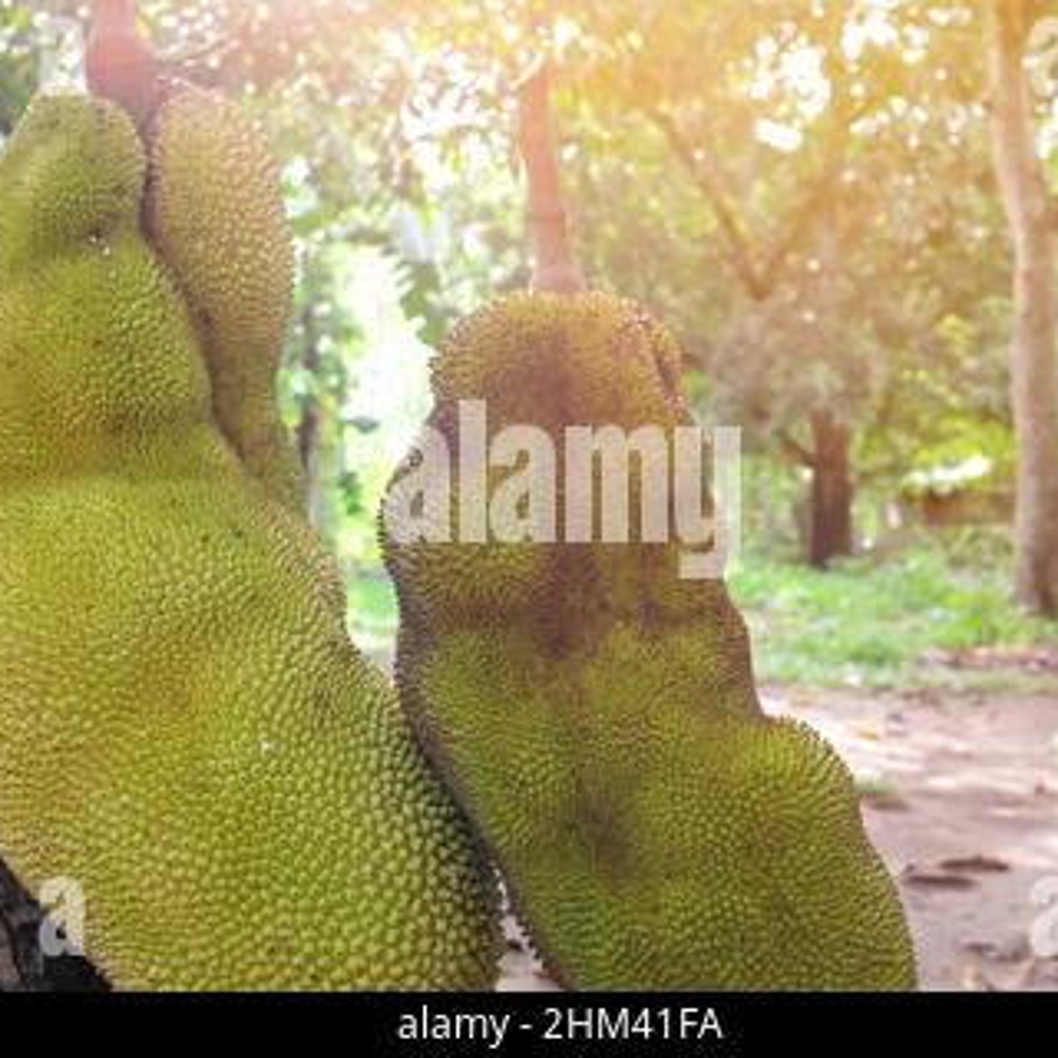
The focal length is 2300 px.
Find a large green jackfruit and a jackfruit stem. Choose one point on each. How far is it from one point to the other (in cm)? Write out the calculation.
Large green jackfruit: pixel (166, 586), depth ≈ 111.2 cm
Jackfruit stem: pixel (543, 190), depth ≈ 116.6 cm
Offset in the image plane ≈ 27.0 cm
Depth offset = 116.6 - 111.2 = 5.4 cm
Straight-line distance = √(offset in the image plane² + depth offset²) = √(27.0² + 5.4²) = 27.5 cm
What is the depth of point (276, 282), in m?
1.28
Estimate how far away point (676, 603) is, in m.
1.13
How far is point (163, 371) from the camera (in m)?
1.21
